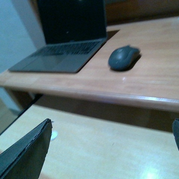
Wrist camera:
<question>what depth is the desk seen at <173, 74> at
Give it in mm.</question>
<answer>265 mm</answer>
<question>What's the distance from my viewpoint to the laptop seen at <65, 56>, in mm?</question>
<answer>445 mm</answer>
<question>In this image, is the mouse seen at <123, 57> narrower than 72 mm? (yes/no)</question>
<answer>Yes</answer>
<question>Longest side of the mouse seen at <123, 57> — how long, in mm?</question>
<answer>66 mm</answer>
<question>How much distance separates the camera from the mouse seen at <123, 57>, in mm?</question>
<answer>304 mm</answer>
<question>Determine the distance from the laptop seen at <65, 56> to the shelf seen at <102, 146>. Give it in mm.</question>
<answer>288 mm</answer>
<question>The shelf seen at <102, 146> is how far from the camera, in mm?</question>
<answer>276 mm</answer>
